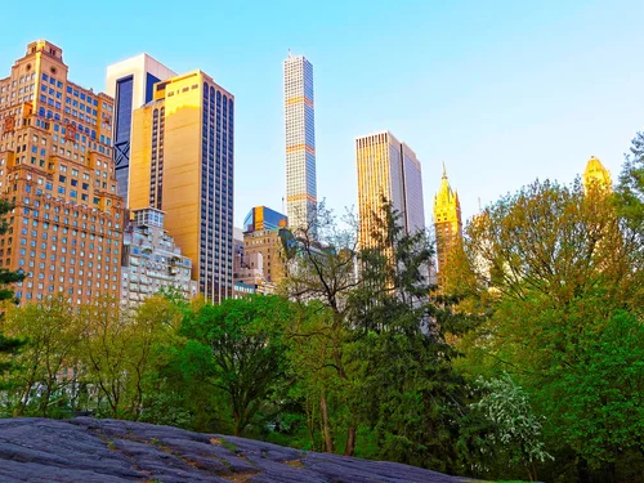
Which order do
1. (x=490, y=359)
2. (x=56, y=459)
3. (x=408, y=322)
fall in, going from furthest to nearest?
(x=490, y=359), (x=408, y=322), (x=56, y=459)

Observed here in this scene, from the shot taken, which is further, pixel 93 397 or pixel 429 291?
pixel 93 397

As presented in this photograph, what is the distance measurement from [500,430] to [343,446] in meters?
16.3

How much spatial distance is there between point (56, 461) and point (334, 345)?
19.5 metres

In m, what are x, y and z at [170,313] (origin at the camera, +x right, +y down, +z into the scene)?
(-12.86, 6.13, 50.16)

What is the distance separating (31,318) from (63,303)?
5465mm

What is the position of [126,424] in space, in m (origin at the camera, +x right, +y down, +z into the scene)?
(-6.71, 6.29, 20.26)

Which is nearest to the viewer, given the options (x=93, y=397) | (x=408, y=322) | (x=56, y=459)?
(x=56, y=459)

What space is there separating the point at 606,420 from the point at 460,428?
6.52 meters

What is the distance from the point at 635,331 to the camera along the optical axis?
27885mm

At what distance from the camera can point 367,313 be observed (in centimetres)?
3230

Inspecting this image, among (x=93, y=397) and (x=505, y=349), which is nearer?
(x=505, y=349)

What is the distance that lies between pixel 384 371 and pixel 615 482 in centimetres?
1511

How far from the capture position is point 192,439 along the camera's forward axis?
2007 centimetres

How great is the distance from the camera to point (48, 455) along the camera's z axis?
14346 millimetres

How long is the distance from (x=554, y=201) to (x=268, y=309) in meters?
19.2

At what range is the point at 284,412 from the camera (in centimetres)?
4773

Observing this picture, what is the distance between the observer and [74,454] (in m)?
15.0

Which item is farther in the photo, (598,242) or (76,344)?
(76,344)

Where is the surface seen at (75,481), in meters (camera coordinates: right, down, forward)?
(-5.22, 5.07, 12.46)

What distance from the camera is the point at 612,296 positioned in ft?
102

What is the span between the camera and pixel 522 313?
104 ft

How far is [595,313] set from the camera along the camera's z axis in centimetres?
2996
